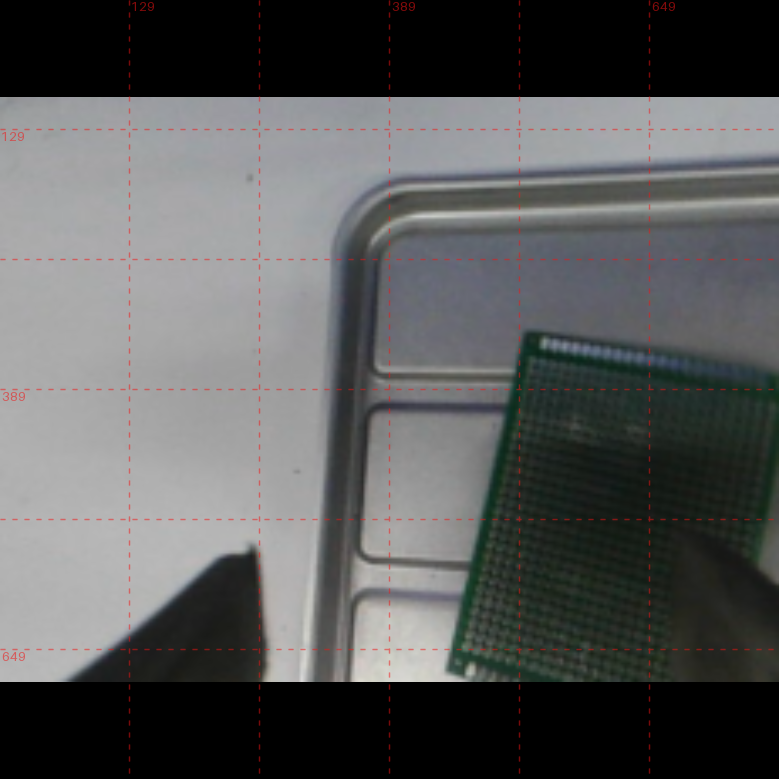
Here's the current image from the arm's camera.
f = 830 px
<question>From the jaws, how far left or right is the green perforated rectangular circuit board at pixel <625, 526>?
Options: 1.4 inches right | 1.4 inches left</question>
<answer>1.4 inches right</answer>
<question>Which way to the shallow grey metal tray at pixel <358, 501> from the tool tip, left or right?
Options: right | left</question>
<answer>left</answer>
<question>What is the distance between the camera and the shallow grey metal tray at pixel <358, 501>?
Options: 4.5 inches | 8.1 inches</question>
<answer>8.1 inches</answer>
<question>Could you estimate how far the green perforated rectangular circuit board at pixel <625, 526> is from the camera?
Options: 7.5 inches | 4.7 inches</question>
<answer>7.5 inches</answer>
